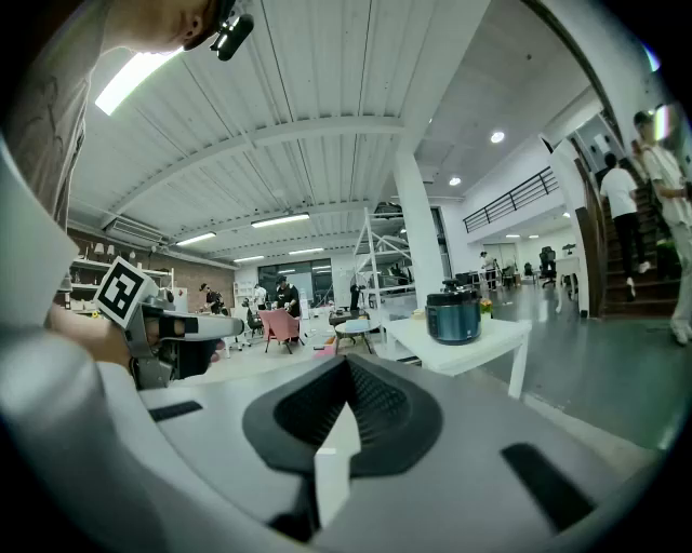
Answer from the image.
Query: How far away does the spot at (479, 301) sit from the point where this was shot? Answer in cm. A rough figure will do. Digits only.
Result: 61
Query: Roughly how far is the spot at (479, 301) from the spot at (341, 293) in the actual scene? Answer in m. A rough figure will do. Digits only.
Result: 5.16
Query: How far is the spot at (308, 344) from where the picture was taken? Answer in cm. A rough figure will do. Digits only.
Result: 320
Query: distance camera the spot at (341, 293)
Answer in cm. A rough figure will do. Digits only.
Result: 568
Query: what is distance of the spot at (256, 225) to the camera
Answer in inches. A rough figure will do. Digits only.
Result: 118
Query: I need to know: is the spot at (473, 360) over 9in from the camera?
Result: yes
